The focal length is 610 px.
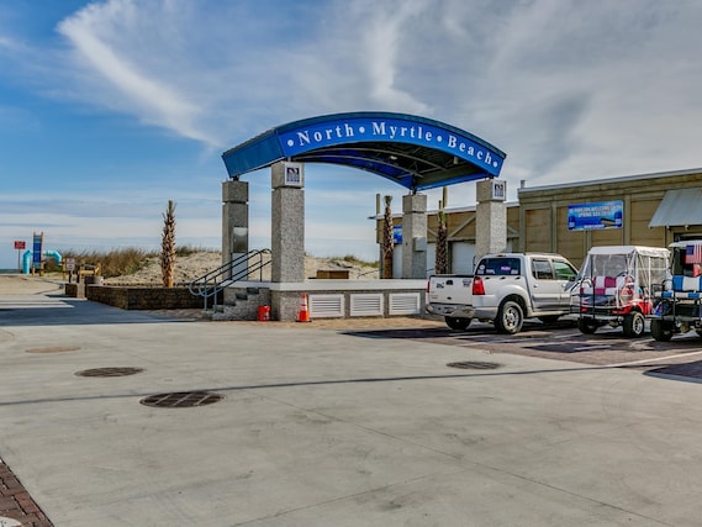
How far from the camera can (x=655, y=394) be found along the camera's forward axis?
820cm

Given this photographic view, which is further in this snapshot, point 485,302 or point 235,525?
point 485,302

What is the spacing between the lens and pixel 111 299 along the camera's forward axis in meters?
24.3

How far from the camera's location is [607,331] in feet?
53.9

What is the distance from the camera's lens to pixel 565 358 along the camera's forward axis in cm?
1152

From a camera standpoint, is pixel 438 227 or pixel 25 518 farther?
pixel 438 227

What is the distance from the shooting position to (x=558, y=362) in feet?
36.3

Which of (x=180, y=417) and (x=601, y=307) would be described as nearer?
(x=180, y=417)

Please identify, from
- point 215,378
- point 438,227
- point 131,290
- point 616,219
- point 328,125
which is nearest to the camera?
point 215,378

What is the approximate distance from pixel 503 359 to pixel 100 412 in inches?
280

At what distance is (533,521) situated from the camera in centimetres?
404

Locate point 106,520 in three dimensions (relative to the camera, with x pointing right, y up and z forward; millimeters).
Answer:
(-1610, -1692, 4082)

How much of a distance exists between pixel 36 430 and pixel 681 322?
1284 cm

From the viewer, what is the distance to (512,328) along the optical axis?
1556 centimetres

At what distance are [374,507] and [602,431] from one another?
10.3 ft

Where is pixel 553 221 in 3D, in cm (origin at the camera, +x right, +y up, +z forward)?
(1163, 241, 3496)

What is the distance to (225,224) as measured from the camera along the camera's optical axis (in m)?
21.6

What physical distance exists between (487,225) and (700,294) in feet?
30.1

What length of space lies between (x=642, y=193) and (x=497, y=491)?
99.6ft

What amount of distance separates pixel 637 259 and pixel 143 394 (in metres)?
12.3

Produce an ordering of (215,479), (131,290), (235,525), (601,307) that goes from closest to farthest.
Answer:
(235,525), (215,479), (601,307), (131,290)

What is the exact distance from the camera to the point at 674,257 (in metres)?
14.6

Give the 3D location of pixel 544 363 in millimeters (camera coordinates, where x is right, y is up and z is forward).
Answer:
(3469, -1789, 10899)
